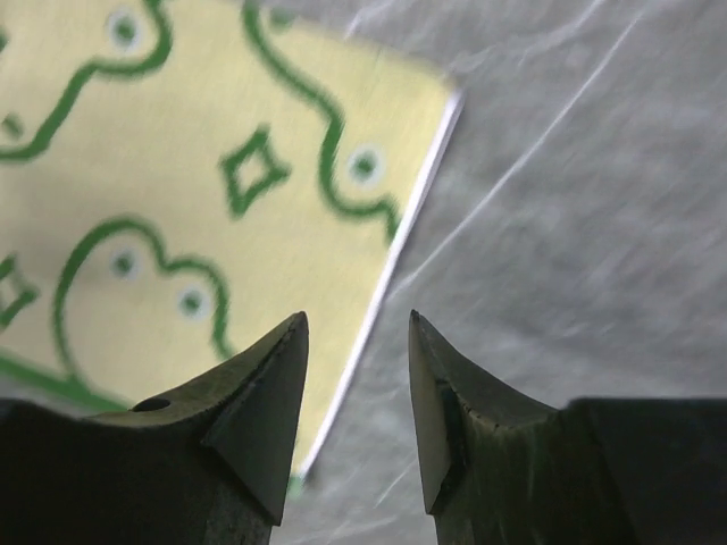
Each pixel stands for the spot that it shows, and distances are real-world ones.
Pixel (x=351, y=233) from pixel (x=17, y=392), distance?
Approximately 239 millimeters
Report the depth value at pixel (x=404, y=325).
Approximately 244 millimeters
depth check: pixel (x=17, y=392) vs pixel (x=385, y=74), which is farther
Pixel (x=17, y=392)
I need the actual distance from pixel (x=385, y=74) to pixel (x=404, y=325), not the on-screen one.
Approximately 130 millimeters
Depth to pixel (x=86, y=172), please.
Approximately 248 millimeters
Can you tell how far pixel (x=351, y=233) is from the camera?
Approximately 236 millimeters
Tell me how far into the scene pixel (x=256, y=22) sits, measured from the camera.
Approximately 223 millimeters
